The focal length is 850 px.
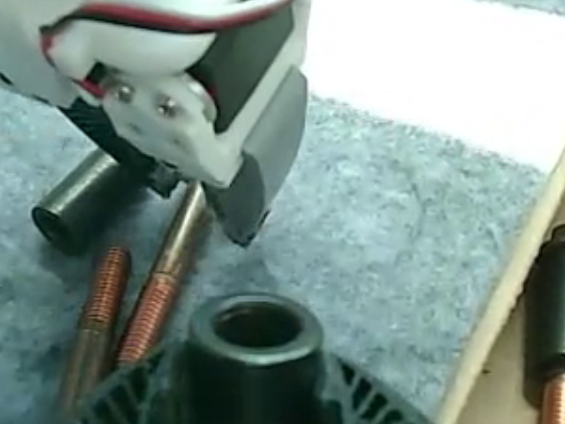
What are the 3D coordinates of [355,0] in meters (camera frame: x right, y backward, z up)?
(0.027, -0.320, 0.080)

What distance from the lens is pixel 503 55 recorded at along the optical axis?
0.307m

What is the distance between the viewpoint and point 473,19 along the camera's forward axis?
31.8 cm

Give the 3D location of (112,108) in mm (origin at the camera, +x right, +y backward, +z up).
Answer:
(-35, -173, 21)

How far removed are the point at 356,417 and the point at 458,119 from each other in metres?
0.193

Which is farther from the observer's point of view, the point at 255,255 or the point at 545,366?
the point at 255,255

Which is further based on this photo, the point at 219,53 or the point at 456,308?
the point at 456,308

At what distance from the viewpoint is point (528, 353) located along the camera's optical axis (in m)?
0.228

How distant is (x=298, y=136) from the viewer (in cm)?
20.7

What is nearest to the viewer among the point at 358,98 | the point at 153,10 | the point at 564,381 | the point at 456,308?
the point at 153,10

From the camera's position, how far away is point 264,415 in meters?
0.113

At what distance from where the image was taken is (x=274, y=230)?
253 millimetres

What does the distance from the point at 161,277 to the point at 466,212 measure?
9.7cm

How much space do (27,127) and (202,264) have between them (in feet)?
0.252

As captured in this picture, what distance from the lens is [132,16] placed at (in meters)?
0.153

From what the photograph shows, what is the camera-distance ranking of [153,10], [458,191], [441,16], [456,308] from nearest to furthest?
[153,10]
[456,308]
[458,191]
[441,16]

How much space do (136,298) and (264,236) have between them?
4.2cm

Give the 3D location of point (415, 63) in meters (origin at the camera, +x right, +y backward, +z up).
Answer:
(0.047, -0.302, 0.053)

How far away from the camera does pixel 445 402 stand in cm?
16.8

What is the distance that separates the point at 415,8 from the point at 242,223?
0.481 feet

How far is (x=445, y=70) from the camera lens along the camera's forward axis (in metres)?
0.300

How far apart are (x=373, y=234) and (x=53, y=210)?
9.3cm

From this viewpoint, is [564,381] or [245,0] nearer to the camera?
[245,0]
